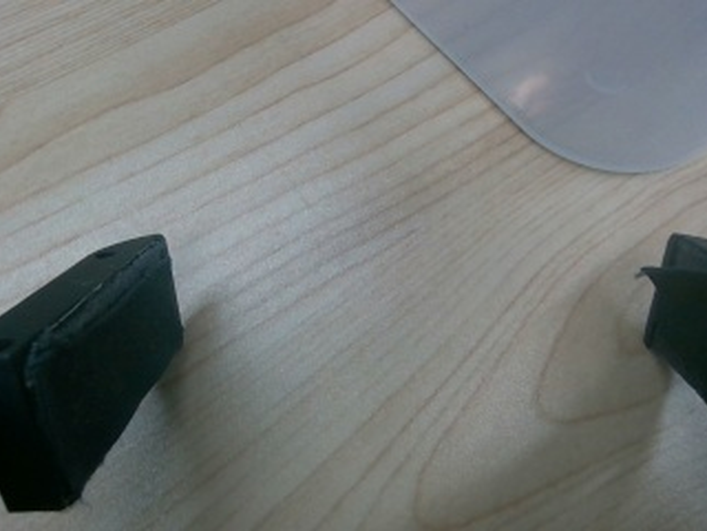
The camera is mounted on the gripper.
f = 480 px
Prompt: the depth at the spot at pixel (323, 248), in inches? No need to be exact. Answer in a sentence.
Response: The spot at pixel (323, 248) has a depth from the camera of 4 inches.

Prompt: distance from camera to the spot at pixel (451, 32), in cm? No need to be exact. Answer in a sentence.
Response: Seen from the camera, the spot at pixel (451, 32) lies at a depth of 13 centimetres.

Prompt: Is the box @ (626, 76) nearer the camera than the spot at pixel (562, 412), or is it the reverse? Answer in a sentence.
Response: The nearer to the camera, of the box @ (626, 76) and the spot at pixel (562, 412), is the spot at pixel (562, 412).

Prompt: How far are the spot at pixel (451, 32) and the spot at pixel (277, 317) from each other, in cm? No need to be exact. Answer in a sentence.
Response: distance from the spot at pixel (451, 32) to the spot at pixel (277, 317) is roughly 9 centimetres

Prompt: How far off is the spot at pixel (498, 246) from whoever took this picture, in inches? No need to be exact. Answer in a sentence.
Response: From the viewpoint of this photo, the spot at pixel (498, 246) is 4 inches away.

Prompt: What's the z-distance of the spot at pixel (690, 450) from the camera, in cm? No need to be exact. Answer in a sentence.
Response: The camera sees the spot at pixel (690, 450) at a depth of 9 centimetres.

